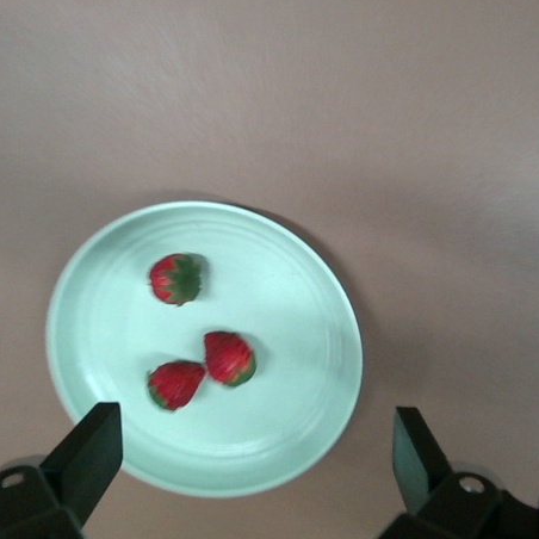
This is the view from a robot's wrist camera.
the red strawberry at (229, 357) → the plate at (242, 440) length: 7.5 cm
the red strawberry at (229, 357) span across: 3.0 cm
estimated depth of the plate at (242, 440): 31.8 cm
